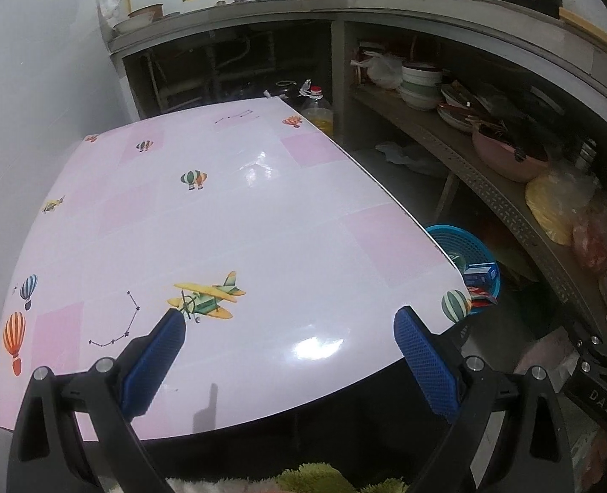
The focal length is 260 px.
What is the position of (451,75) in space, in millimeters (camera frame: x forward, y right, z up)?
(864, 693, 774)

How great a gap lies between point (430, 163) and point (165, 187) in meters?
1.118

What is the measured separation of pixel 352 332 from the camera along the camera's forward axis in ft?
0.627

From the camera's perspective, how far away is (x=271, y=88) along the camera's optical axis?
1172mm

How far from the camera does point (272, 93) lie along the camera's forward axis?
1.160 metres

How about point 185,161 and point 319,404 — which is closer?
point 319,404

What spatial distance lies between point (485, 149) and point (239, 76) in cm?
134.4

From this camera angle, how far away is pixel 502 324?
0.624 meters

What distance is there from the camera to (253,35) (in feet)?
3.509

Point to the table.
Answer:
(246, 223)

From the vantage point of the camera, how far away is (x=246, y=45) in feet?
3.650

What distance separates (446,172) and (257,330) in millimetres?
1172

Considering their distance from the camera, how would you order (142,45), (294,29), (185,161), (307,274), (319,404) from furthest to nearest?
1. (294,29)
2. (142,45)
3. (185,161)
4. (307,274)
5. (319,404)

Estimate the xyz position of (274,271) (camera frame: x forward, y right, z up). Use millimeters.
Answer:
(229, -25, -22)

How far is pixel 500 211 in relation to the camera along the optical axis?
1.597ft

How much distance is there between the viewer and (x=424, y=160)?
1081mm

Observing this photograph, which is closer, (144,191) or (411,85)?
(144,191)

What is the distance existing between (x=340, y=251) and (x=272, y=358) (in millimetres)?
116
